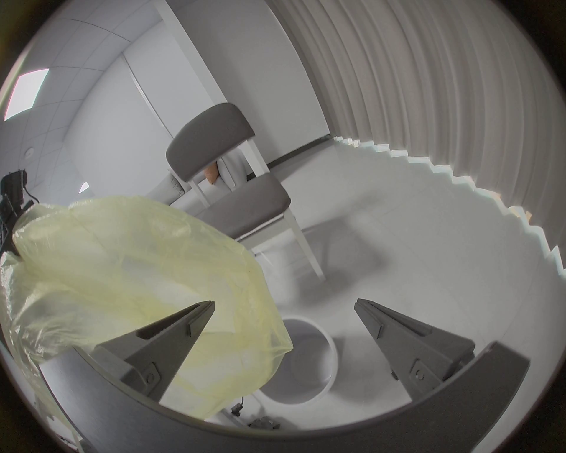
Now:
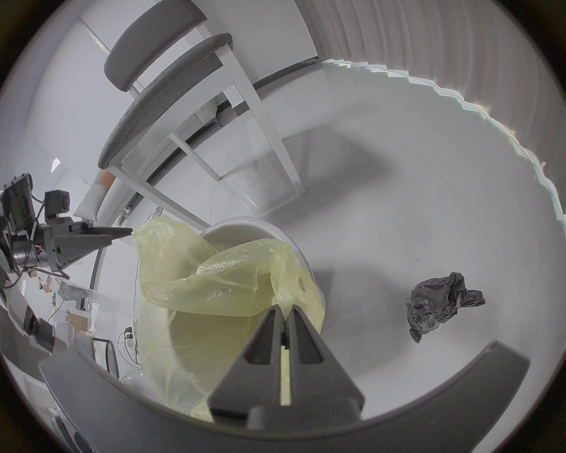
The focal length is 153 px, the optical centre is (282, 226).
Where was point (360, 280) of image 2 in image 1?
[363, 344]
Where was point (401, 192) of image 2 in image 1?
[394, 281]
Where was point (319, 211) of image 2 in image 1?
[336, 296]
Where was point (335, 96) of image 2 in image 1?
[346, 184]
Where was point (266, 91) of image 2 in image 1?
[287, 168]
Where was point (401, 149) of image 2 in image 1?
[396, 243]
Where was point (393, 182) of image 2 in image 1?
[389, 273]
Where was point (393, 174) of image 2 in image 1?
[389, 266]
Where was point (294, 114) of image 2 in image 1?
[314, 202]
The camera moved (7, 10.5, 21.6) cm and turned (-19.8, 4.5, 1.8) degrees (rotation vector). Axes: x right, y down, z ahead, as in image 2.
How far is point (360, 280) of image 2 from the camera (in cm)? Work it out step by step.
In image 1: (363, 344)
Lens distortion: too large to triangulate
Depth ≈ 30.8 cm
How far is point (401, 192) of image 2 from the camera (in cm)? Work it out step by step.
In image 1: (394, 281)
Lens distortion: too large to triangulate
Depth ≈ 34.6 cm
